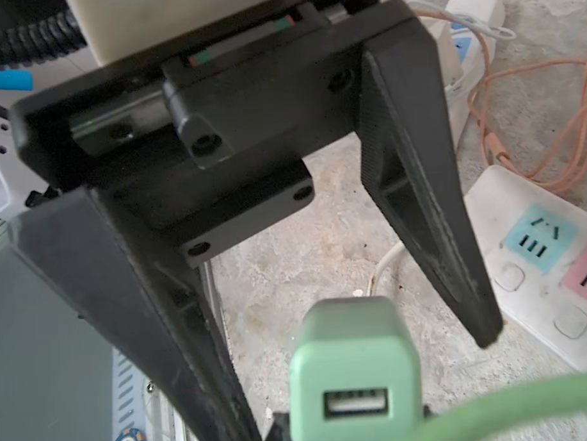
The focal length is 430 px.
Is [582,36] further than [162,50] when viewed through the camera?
Yes

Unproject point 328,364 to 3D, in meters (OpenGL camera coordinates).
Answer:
(0.007, -0.025, -0.082)

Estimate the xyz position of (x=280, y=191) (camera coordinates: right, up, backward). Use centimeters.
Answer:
(-0.3, 0.9, -14.7)

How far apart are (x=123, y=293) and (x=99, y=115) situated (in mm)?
43

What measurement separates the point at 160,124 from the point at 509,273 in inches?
8.79

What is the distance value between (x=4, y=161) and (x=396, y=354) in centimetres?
36.8

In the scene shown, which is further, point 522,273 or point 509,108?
point 509,108

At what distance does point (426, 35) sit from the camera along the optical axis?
0.342 ft

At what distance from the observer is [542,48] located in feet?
1.118

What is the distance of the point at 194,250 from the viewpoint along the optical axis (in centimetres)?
15.1

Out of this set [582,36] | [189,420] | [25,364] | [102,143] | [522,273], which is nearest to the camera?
[189,420]

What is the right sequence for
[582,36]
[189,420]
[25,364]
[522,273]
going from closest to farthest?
[189,420] → [522,273] → [582,36] → [25,364]

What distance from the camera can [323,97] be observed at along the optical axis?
0.390 feet

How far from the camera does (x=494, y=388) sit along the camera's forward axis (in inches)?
10.27

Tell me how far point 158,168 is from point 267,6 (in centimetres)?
5.0

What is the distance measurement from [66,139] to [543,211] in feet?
0.846

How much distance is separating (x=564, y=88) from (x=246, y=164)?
0.304m

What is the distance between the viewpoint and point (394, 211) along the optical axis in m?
0.136

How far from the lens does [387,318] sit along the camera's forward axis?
0.301 feet

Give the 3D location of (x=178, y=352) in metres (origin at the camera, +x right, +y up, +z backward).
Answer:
(-0.023, -0.026, -0.098)

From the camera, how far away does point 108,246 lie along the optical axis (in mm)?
99

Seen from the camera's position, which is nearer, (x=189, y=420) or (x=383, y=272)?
(x=189, y=420)

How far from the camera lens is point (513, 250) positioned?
0.259m
